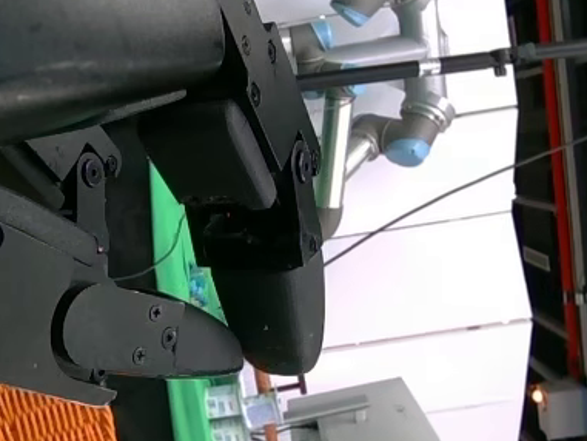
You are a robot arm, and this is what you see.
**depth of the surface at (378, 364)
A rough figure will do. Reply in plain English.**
About 8 ft.

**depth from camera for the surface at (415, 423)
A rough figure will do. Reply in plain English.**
5 ft or so.

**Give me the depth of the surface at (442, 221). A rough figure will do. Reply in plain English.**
Estimated at 7 ft.

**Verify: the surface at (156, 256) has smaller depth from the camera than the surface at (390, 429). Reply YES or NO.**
YES.

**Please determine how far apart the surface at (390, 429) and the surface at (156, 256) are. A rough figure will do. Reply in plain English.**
Somewhere around 3 ft.

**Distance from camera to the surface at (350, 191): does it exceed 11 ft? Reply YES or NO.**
NO.

